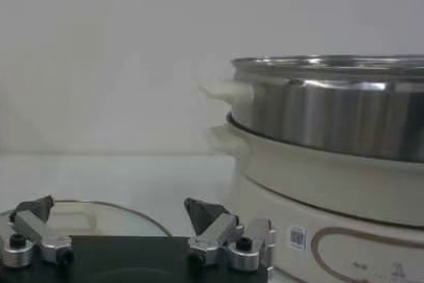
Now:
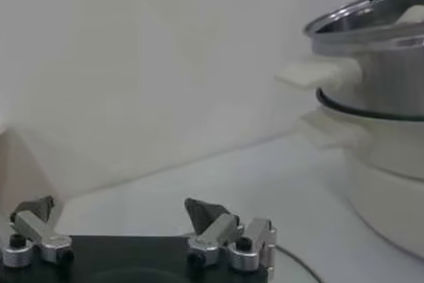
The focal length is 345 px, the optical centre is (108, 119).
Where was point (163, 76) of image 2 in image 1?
[121, 69]
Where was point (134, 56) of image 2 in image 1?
[102, 43]
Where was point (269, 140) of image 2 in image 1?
[191, 153]
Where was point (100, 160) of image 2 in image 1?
[43, 125]
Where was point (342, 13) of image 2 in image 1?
[268, 59]
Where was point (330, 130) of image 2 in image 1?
[225, 138]
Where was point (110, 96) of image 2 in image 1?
[70, 71]
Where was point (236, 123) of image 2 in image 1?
[169, 130]
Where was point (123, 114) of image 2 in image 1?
[76, 91]
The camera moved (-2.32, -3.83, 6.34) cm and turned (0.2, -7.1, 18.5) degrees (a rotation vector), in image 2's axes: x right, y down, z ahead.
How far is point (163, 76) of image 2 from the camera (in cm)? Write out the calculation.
In image 1: (121, 69)
Lens distortion: small
With the camera's turn undone = (121, 69) rotated by (-0.2, 7.1, -18.5) degrees = (147, 61)
Shift in x = 147 - 163 = -16 px
Pixels from centre = 147 - 108 = 39 px
Depth = (focal length * move right - pixels from centre * move ahead) / shift = (345 * (-2.32) - 39 * 6.34) / (-16) = (-800.4 - 247.26) / (-16) = -1047.66 / (-16) = 65.5 cm
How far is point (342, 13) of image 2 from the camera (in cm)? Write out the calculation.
In image 1: (268, 59)
Lens distortion: small
With the camera's turn undone = (268, 59) rotated by (-0.2, 7.1, -18.5) degrees = (293, -1)
Shift in x = 293 - 342 = -49 px
Pixels from centre = 293 - 108 = 185 px
Depth = (focal length * move right - pixels from centre * move ahead) / shift = (345 * (-2.32) - 185 * 6.34) / (-49) = (-800.4 - 1172.9) / (-49) = -1973.3 / (-49) = 40.3 cm
